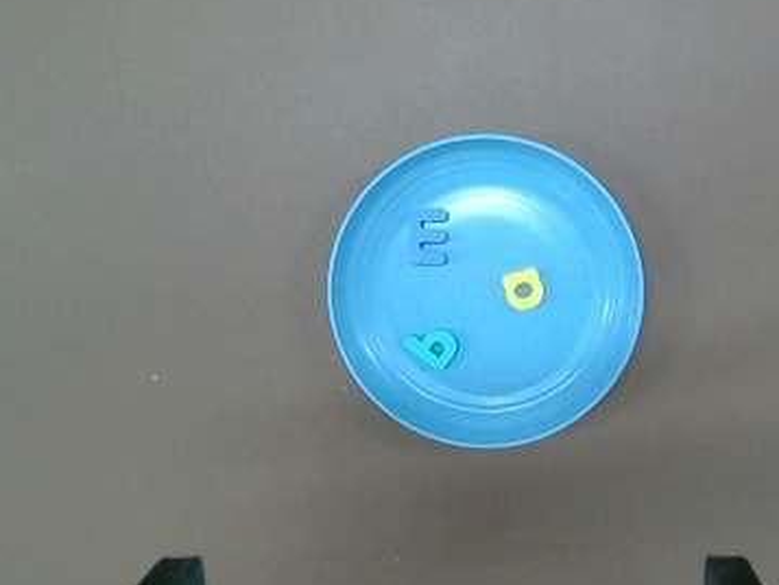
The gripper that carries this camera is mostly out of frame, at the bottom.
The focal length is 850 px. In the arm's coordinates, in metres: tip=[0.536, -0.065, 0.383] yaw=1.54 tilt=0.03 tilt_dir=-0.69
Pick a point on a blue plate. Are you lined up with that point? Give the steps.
Blue plate: pixel (487, 278)
Where the gripper would land: (507, 285)
Offset right in the picture ≈ -0.013 m
Offset up in the picture ≈ 0.005 m
Picture right, in the arm's axes = (cos(yaw), sin(yaw)) = (cos(1.54), sin(1.54)) = (0.031, 1.000)
Picture up, in the arm's axes = (-sin(yaw), cos(yaw)) = (-1.000, 0.031)
Move = offset right × picture right + offset up × picture up = -0.013 × (0.031, 1.000) + 0.005 × (-1.000, 0.031) = (-0.005, -0.013) m
Goal = tip + move = (0.536, -0.065) + (-0.005, -0.013) = (0.531, -0.078) m
Length of the move = √((-0.005)² + (-0.013)²) = 0.014 m
Lined up (within 0.02 m)? 0.014 < 0.02, so yes
